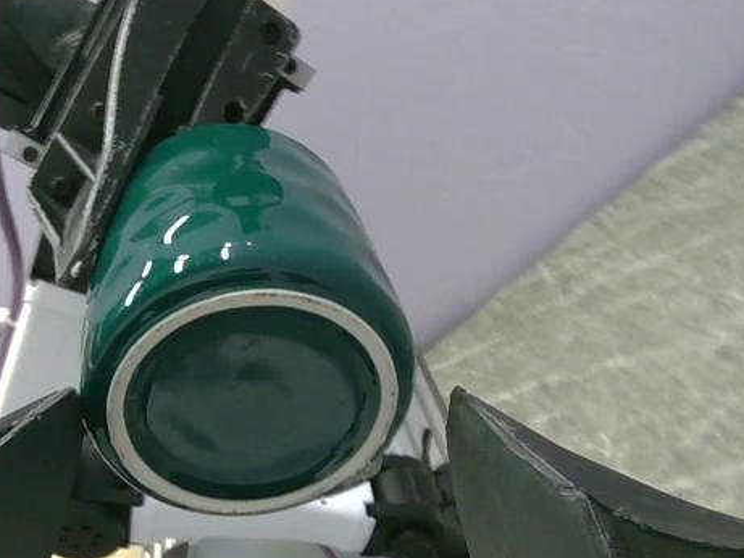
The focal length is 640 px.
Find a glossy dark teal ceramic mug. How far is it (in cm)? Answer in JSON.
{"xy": [250, 347], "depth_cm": 14.3}
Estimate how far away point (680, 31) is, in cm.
63.2
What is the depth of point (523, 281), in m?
0.752
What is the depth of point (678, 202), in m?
0.646
